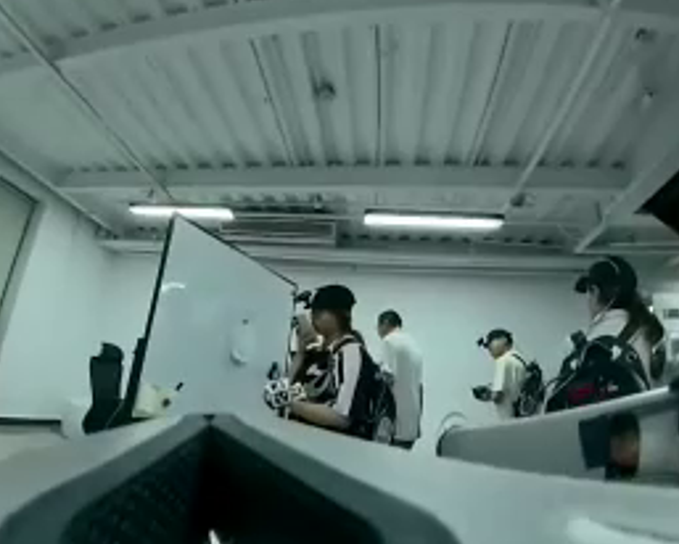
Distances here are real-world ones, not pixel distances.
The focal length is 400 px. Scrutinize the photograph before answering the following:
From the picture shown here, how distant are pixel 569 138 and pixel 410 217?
1.331 meters

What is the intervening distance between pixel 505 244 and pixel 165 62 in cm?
379.7

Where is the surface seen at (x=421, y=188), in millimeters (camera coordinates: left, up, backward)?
(-658, 640, -3218)

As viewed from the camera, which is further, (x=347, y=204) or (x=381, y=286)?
(x=381, y=286)

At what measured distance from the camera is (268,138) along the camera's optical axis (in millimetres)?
2948

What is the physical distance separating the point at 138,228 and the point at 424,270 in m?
3.397

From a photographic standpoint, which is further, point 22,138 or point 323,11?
point 22,138

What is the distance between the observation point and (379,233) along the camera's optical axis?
445.0 centimetres

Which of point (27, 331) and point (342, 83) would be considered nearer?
point (342, 83)

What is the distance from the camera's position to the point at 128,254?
15.020ft

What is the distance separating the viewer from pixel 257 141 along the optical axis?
2.991 metres

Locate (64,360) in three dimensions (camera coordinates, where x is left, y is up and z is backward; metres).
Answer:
(3.124, -1.168, -3.933)

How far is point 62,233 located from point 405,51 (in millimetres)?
4002

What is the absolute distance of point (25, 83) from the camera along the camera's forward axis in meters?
2.110

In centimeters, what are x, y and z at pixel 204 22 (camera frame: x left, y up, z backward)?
(61.8, 127.7, -170.4)

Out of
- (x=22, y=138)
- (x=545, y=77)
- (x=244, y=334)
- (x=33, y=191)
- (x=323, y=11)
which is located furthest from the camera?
(x=33, y=191)

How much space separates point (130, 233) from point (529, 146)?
4340 millimetres

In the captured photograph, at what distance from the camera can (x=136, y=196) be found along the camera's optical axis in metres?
3.724

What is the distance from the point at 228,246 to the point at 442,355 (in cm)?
300.6

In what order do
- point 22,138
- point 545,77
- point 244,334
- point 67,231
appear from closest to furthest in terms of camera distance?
point 244,334 < point 545,77 < point 22,138 < point 67,231

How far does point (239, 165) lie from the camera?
332.6 centimetres

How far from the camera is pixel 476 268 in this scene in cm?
437.6

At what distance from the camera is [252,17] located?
5.528 ft
